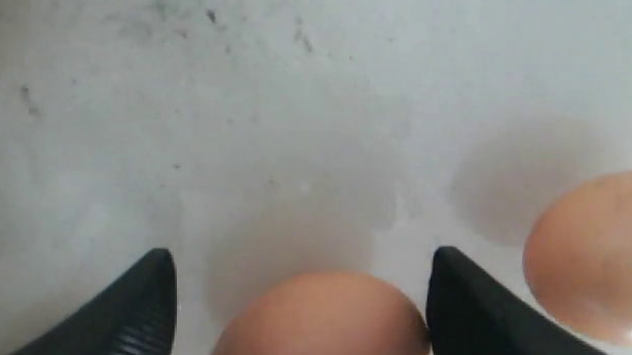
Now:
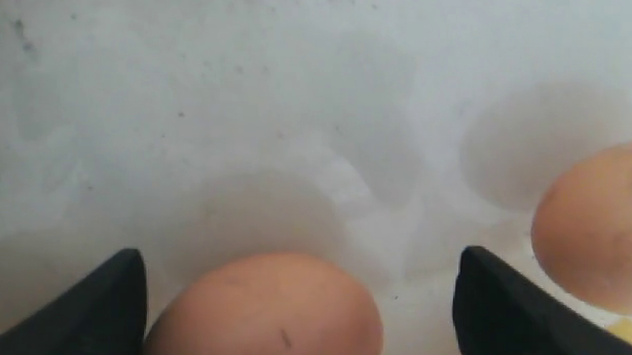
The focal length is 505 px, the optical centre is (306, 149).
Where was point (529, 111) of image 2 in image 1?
[511, 198]
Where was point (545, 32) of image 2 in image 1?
[518, 128]
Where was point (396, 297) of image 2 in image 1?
out of view
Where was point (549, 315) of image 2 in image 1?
on the gripper
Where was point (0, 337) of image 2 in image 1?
on the gripper
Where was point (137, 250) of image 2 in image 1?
on the gripper
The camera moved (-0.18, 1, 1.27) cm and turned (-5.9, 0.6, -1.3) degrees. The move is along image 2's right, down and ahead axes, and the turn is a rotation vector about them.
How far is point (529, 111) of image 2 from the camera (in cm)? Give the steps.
In image 1: (511, 198)
Lens distortion: small
Without the rotation = (511, 198) rotated by (5.9, -0.6, 1.3) degrees = (503, 150)
Parallax in y = 150 - 111 = 39 px
Pixels from centre = 150 - 149 = 1 px
Depth = (focal length * move down - pixels from centre * move ahead) / parallax = (505 * 1 - 1 * 1.27) / 39 = (505 - 1.27) / 39 = 503.73 / 39 = 12.9 cm
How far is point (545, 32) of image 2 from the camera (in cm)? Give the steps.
In image 1: (518, 128)
Lens distortion: small
Without the rotation = (518, 128) rotated by (5.9, -0.6, 1.3) degrees = (515, 81)
Parallax in y = 81 - 32 = 49 px
Pixels from centre = 81 - 149 = -68 px
Depth = (focal length * move down - pixels from centre * move ahead) / parallax = (505 * 1 - (-68) * 1.27) / 49 = (505 - (-86.36)) / 49 = 591.36 / 49 = 12.1 cm
